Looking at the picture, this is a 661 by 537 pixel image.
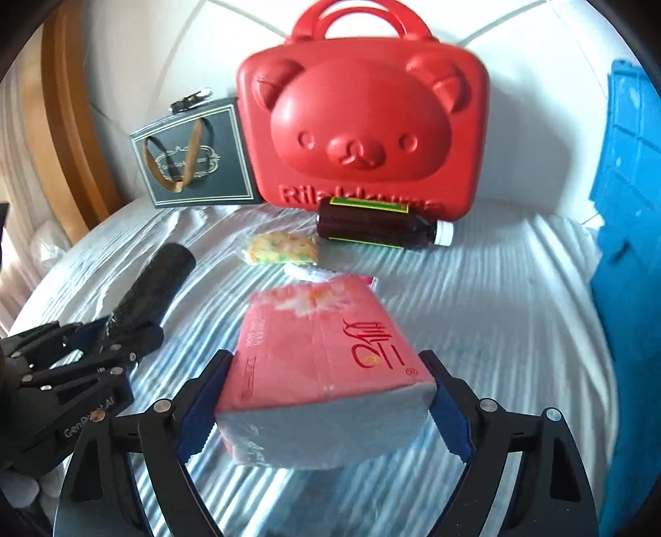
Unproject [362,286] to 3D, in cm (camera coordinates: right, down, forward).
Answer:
(2.3, 0.3, 16.3)

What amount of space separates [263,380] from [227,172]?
35.5 cm

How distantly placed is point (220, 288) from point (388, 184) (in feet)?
0.70

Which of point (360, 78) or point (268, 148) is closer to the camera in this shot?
point (360, 78)

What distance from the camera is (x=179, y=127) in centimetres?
29.9

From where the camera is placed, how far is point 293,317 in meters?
0.13

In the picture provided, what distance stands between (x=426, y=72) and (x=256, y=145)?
20.9 centimetres

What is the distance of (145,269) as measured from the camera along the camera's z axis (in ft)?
0.52

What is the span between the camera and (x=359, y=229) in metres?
0.26

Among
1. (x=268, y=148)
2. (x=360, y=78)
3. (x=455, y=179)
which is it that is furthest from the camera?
(x=268, y=148)

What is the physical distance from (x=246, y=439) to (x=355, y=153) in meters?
0.25

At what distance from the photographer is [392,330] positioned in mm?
118

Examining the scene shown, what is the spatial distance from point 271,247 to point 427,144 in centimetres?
19.4

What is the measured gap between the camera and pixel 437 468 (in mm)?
122

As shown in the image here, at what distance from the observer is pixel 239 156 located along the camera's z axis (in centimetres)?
32.7

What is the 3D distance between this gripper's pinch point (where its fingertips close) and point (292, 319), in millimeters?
25

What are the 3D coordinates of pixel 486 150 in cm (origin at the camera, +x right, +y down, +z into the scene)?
(26.2, -21.4, 31.4)

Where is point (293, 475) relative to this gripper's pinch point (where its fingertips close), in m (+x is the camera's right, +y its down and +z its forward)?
(-0.022, 0.089, 0.000)

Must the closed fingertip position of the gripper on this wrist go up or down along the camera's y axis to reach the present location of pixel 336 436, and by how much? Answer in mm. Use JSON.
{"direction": "down", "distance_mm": 25}

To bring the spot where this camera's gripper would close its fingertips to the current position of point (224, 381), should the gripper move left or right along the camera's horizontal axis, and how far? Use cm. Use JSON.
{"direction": "left", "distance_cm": 4.3}

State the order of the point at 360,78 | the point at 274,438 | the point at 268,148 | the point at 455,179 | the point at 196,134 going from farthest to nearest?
the point at 196,134, the point at 268,148, the point at 455,179, the point at 360,78, the point at 274,438

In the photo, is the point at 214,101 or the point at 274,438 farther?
the point at 214,101

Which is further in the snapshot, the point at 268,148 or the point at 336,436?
the point at 268,148

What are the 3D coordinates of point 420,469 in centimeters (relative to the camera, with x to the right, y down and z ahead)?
(6.2, 12.3, 12.4)

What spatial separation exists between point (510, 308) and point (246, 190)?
388 mm

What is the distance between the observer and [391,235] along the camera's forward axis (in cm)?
25.2

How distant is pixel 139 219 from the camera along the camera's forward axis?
420mm
